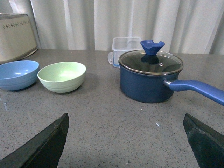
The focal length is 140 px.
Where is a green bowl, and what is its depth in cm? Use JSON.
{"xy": [62, 76], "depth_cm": 46.1}
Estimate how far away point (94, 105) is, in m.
0.35
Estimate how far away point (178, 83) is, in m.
0.29
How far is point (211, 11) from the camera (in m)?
0.61
